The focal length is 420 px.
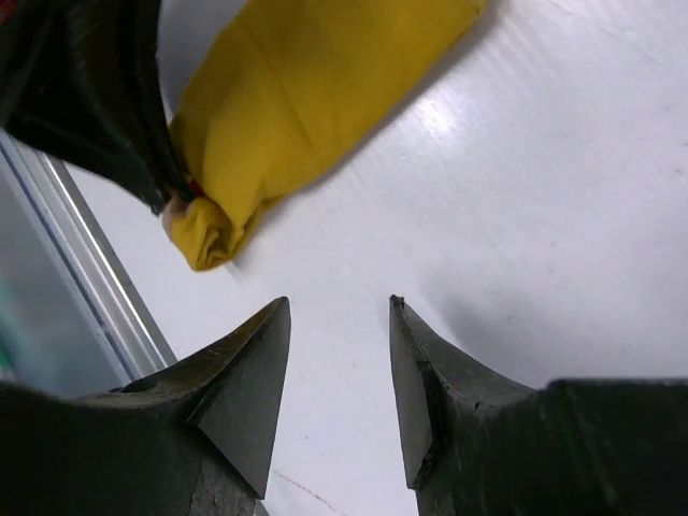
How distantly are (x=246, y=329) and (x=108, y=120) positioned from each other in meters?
0.135

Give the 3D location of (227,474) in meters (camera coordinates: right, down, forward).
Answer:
(-0.024, 0.041, 0.079)

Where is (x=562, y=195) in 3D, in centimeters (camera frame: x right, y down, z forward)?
(7.2, -2.1, 14.4)

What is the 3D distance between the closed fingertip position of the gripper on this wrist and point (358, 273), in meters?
0.055

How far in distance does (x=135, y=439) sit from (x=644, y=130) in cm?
15.0

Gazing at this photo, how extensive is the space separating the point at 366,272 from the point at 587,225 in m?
0.095

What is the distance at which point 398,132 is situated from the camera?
172 mm

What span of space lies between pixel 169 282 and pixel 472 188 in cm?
22.9

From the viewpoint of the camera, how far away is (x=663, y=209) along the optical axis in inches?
5.07

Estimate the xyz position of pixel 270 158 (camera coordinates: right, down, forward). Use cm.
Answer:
(-3.7, -4.4, 19.2)

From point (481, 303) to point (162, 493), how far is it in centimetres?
13.8

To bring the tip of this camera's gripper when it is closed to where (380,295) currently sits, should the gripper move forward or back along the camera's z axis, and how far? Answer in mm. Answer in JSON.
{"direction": "forward", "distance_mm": 50}

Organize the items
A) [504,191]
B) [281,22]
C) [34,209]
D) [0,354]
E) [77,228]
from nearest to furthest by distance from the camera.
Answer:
1. [504,191]
2. [281,22]
3. [77,228]
4. [34,209]
5. [0,354]

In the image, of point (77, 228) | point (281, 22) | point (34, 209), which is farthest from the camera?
point (34, 209)

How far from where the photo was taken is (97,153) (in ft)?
0.691

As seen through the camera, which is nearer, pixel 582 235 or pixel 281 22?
pixel 582 235

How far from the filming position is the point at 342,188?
0.639 feet

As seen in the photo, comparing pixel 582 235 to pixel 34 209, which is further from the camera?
pixel 34 209

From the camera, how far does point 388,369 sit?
0.209 metres

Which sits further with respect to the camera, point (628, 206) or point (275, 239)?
point (275, 239)

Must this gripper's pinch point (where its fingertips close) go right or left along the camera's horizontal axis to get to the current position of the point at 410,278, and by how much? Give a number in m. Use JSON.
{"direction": "right", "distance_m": 0.031}

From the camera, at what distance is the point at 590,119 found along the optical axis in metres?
0.133

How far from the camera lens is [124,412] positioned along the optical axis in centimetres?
4.5

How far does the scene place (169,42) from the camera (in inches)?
9.18

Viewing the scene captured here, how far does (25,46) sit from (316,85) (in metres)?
0.106

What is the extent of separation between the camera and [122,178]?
0.731ft

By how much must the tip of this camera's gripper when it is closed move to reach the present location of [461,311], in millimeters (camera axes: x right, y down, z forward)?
(51, 5, 28)
